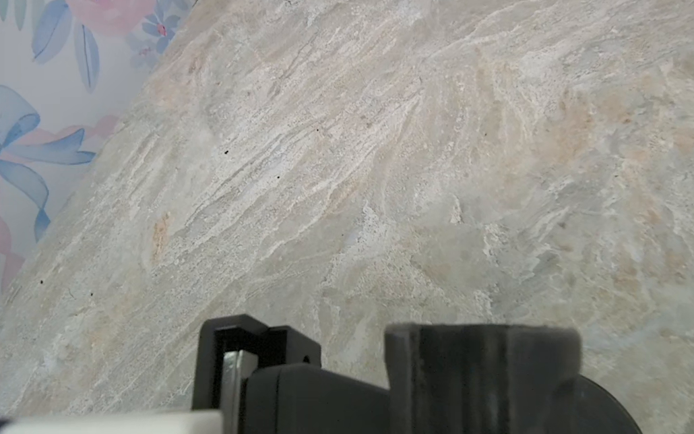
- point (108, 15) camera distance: 72 cm
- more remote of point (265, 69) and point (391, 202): Point (265, 69)
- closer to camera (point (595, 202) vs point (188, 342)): Point (595, 202)
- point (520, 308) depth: 30 cm
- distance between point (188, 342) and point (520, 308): 29 cm
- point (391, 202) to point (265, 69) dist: 28 cm
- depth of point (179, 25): 81 cm
